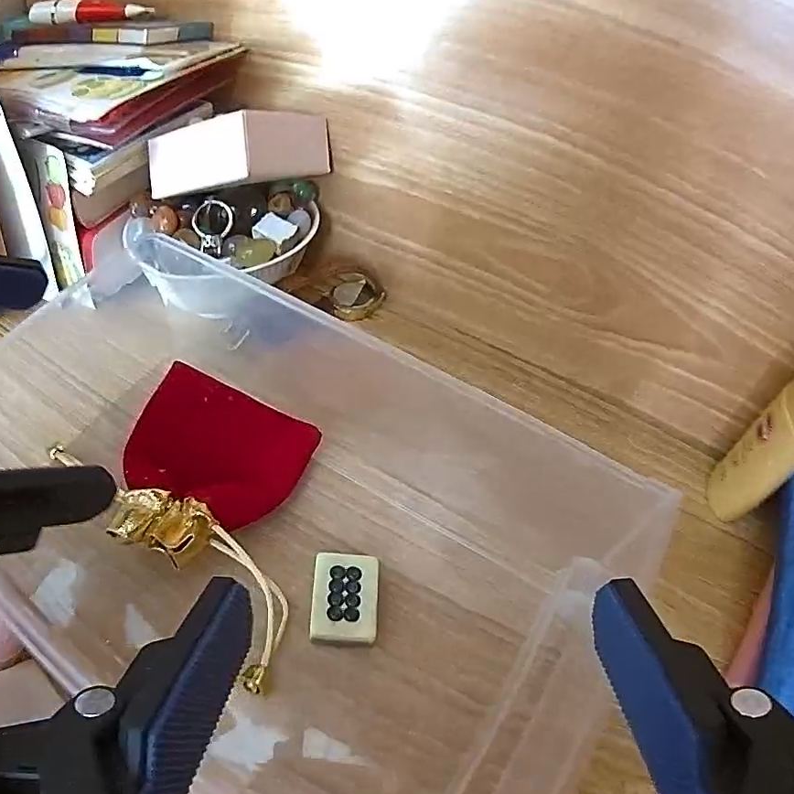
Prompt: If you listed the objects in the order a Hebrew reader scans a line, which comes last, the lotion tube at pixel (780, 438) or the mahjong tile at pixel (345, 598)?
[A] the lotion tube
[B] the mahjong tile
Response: B

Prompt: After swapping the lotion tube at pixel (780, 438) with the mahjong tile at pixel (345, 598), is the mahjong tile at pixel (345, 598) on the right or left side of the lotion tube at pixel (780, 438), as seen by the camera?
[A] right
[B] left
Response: A

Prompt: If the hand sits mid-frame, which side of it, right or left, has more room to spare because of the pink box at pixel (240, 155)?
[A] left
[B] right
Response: B

